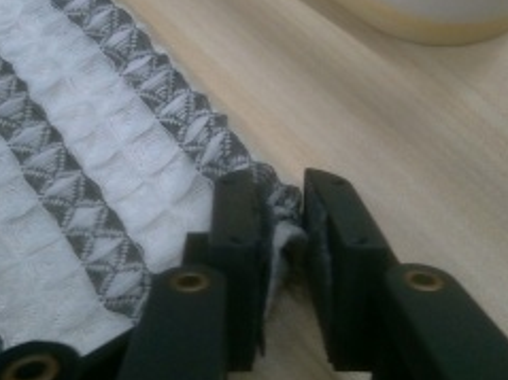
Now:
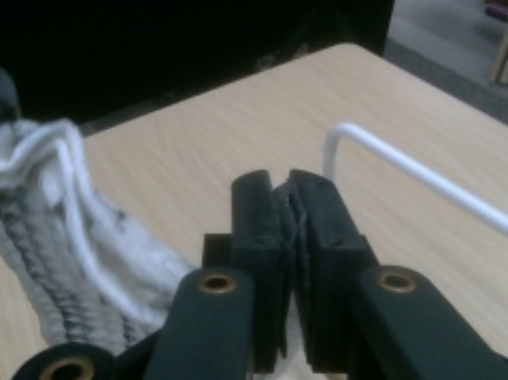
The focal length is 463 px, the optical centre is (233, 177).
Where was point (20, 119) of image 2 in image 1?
moved
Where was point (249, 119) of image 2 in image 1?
out of view
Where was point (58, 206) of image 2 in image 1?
moved
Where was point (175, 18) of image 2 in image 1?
out of view
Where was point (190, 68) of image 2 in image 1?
out of view
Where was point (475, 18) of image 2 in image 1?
out of view
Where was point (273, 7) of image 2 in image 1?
out of view
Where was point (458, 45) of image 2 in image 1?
out of view
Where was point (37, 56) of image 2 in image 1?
out of view
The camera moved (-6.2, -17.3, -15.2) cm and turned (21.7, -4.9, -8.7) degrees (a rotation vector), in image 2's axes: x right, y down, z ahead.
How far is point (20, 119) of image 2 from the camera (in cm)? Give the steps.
Match in image 1: it moved, so can't triangulate
Estimated depth ~ 12.9 cm
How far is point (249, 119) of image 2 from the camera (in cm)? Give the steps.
Match in image 1: out of view, so can't triangulate
Estimated depth ~ 58.6 cm
